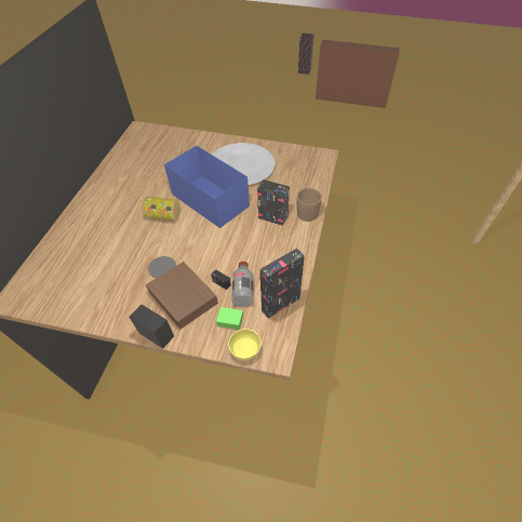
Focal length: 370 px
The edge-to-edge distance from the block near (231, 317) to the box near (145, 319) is 0.123m.
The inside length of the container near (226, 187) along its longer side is 0.254m.
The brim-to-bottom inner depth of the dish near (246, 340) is 0.031m.
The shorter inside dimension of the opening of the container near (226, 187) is 0.146m.
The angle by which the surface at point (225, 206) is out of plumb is 0°.
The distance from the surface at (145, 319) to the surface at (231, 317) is 0.234m.
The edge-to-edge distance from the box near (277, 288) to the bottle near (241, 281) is 0.029m.
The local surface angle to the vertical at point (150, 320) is 90°.
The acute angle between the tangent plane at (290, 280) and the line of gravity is 0°.
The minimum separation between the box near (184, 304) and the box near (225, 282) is 0.035m.
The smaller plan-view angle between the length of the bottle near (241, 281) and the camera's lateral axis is 90°.
